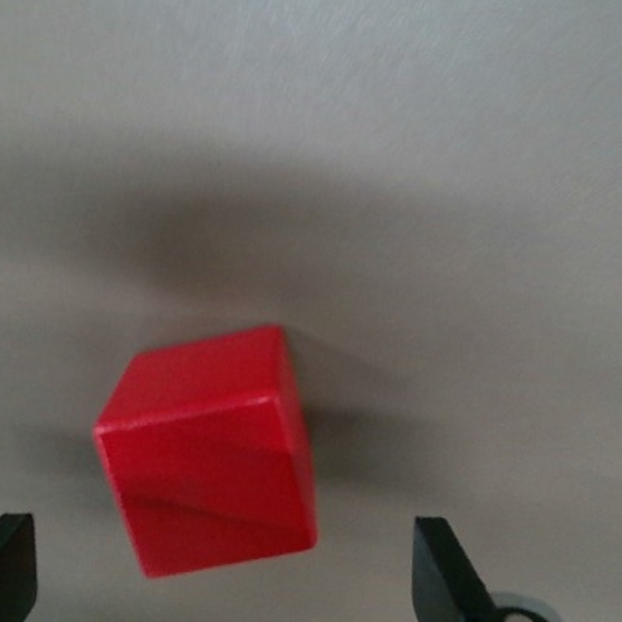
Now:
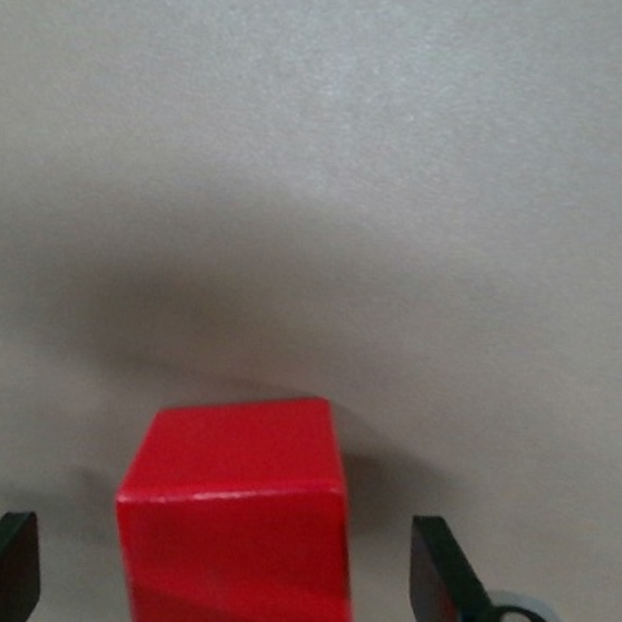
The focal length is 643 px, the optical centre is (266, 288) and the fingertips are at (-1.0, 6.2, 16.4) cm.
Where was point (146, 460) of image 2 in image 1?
[122, 395]
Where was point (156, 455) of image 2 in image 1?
[131, 390]
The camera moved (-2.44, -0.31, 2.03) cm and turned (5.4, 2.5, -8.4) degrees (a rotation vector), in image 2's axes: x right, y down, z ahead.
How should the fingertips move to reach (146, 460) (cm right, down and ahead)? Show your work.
In image 1: (122, 395)
Lens distortion: small
With the camera's turn undone = (122, 395) rotated by (-5.4, -2.5, 8.4) degrees = (70, 435)
Parallax in x = 70 - 146 = -76 px
Pixels from centre = 70 - 266 = -196 px
Depth = (focal length * move right - pixels from centre * move ahead) / parallax = (643 * (-2.44) - (-196) * 2.03) / (-76) = (-1568.92 - (-397.88)) / (-76) = -1171.04 / (-76) = 15.4 cm
Right of the camera = (x - centre x) * depth / focal length = (146 - 266) * 15.4 / 643 = -2.9 cm
Down from the camera = (y - centre y) * depth / focal length = (460 - 288) * 15.4 / 643 = 4.1 cm
Offset = (right, down, depth) - fingertips = (-2.9, 4.1, 15.4) - (-1.0, 6.2, 16.4) = (-1.9, -2.1, -1.0) cm
Between the fingers? no
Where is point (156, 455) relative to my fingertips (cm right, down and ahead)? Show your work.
In image 1: (131, 390)
Lens distortion: small
With the camera's turn undone = (131, 390) rotated by (-5.4, -2.5, 8.4) degrees = (80, 431)
Parallax in x = 80 - 156 = -76 px
Pixels from centre = 80 - 266 = -186 px
Depth = (focal length * move right - pixels from centre * move ahead) / parallax = (643 * (-2.44) - (-186) * 2.03) / (-76) = (-1568.92 - (-377.58)) / (-76) = -1191.34 / (-76) = 15.7 cm
Right of the camera = (x - centre x) * depth / focal length = (156 - 266) * 15.7 / 643 = -2.7 cm
Down from the camera = (y - centre y) * depth / focal length = (455 - 288) * 15.7 / 643 = 4.1 cm
Offset = (right, down, depth) - fingertips = (-2.7, 4.1, 15.7) - (-1.0, 6.2, 16.4) = (-1.7, -2.1, -0.7) cm
Between the fingers? no
